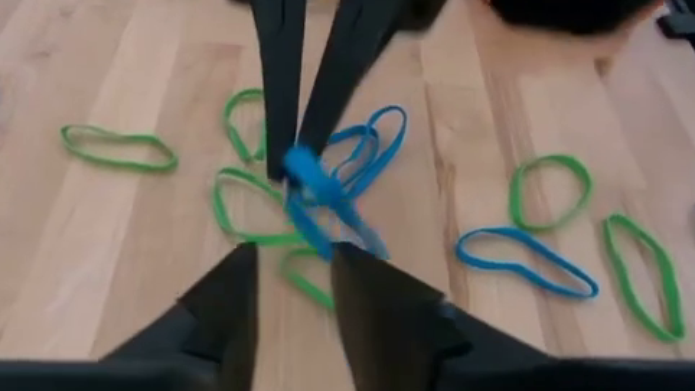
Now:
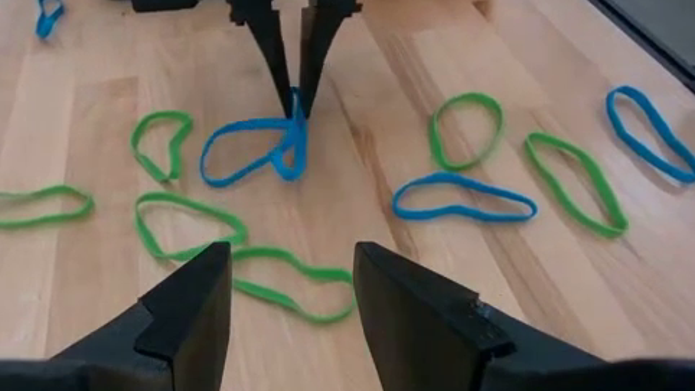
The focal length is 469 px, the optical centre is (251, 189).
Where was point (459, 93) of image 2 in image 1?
[552, 152]
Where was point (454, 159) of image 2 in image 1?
[530, 218]
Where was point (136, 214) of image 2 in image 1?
[214, 183]
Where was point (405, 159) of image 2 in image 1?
[481, 204]
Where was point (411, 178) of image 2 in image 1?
[482, 225]
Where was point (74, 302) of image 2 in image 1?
[142, 249]
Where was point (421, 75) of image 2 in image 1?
[519, 123]
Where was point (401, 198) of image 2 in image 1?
[466, 241]
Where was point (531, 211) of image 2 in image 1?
[591, 291]
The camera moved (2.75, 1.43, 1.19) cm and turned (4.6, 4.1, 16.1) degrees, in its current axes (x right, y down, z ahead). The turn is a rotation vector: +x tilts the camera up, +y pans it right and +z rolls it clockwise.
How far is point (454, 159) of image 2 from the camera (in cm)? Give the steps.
Match in image 1: (530, 218)
Lens distortion: small
Corrected for the turn = (530, 218) rotated by (-4.6, -4.1, -16.1) degrees = (489, 182)
Parallax in x = 489 - 454 = 35 px
Pixels from centre = 489 - 251 = 238 px
Depth = (focal length * move right - pixels from centre * move ahead) / parallax = (469 * 2.75 - 238 * 1.19) / 35 = (1289.75 - 283.22) / 35 = 1006.53 / 35 = 28.8 cm
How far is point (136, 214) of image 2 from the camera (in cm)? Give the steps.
Match in image 1: (214, 183)
Lens distortion: small
Corrected for the turn = (214, 183) rotated by (-4.6, -4.1, -16.1) degrees = (185, 236)
Parallax in x = 185 - 136 = 49 px
Pixels from centre = 185 - 251 = -66 px
Depth = (focal length * move right - pixels from centre * move ahead) / parallax = (469 * 2.75 - (-66) * 1.19) / 49 = (1289.75 - (-78.54)) / 49 = 1368.29 / 49 = 27.9 cm
